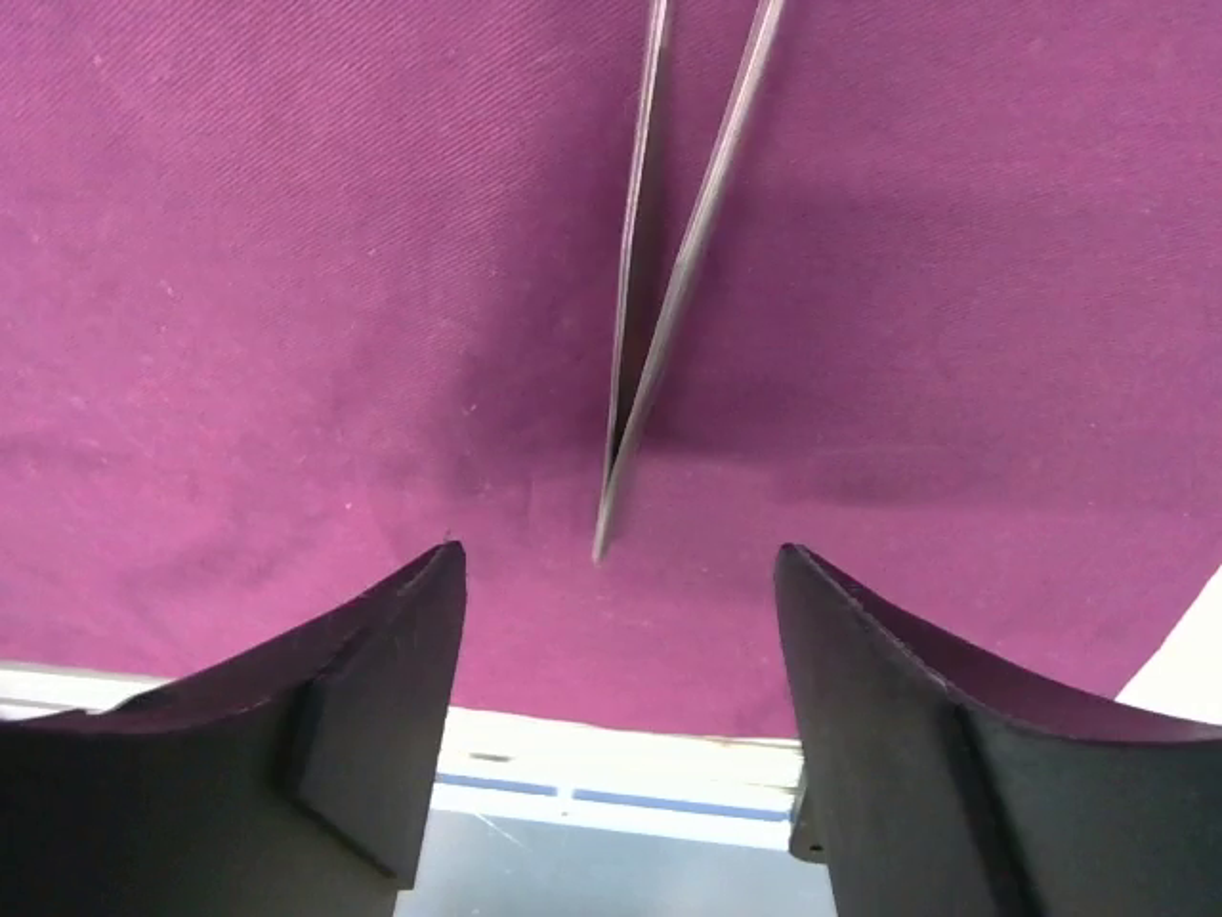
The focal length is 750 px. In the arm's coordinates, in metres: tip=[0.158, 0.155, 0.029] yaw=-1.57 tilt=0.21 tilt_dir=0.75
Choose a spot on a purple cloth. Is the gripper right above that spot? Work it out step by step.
Purple cloth: pixel (312, 234)
Going straight down, the gripper lands at: (632, 494)
Error right in the picture ≈ -0.055 m
Error up in the picture ≈ 0.058 m
Picture right, in the arm's axes = (cos(yaw), sin(yaw)) = (cos(-1.57), sin(-1.57)) = (0.001, -1.000)
Picture up, in the arm's axes = (-sin(yaw), cos(yaw)) = (1.000, 0.001)
Move = error right · picture right + error up · picture up = -0.055 · (0.001, -1.000) + 0.058 · (1.000, 0.001) = (0.058, 0.055) m
New position = tip + move = (0.158, 0.155) + (0.058, 0.055) = (0.216, 0.210) m
Distance to move = √(0.058² + 0.055²) = 0.080 m
Lined up (within 0.02 m)? 0.080 ≥ 0.02, so no
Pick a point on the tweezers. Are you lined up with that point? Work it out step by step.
Tweezers: pixel (646, 323)
Going straight down, the gripper lands at: (632, 494)
Error right in the picture ≈ 0.003 m
Error up in the picture ≈ 0.044 m
Picture right, in the arm's axes = (cos(yaw), sin(yaw)) = (cos(-1.57), sin(-1.57)) = (0.001, -1.000)
Picture up, in the arm's axes = (-sin(yaw), cos(yaw)) = (1.000, 0.001)
Move = error right · picture right + error up · picture up = 0.003 · (0.001, -1.000) + 0.044 · (1.000, 0.001) = (0.044, -0.003) m
New position = tip + move = (0.158, 0.155) + (0.044, -0.003) = (0.202, 0.152) m
Distance to move = √(0.044² + (-0.003)²) = 0.044 m
Lined up (within 0.02 m)? 0.044 ≥ 0.02, so no
